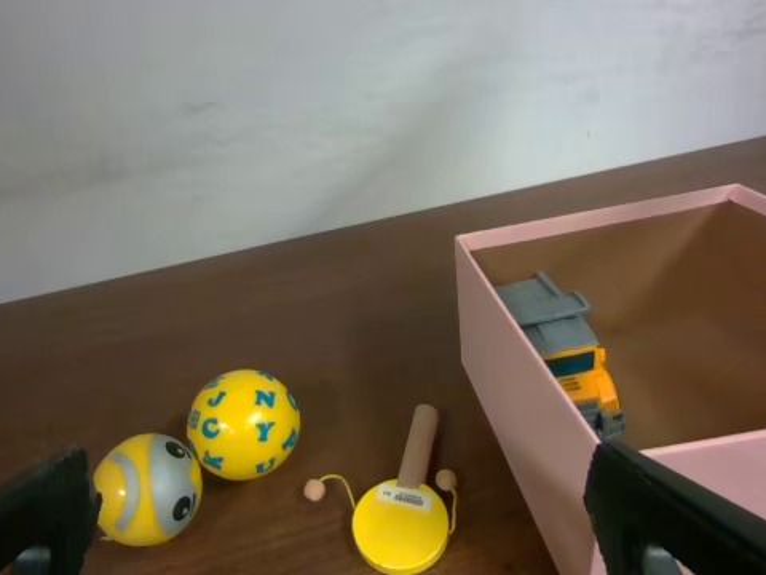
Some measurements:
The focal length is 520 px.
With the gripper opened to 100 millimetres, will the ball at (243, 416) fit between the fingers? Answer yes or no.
yes
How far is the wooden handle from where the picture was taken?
Close to 314 millimetres.
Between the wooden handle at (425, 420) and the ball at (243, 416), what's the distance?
Straight line: 109 millimetres.
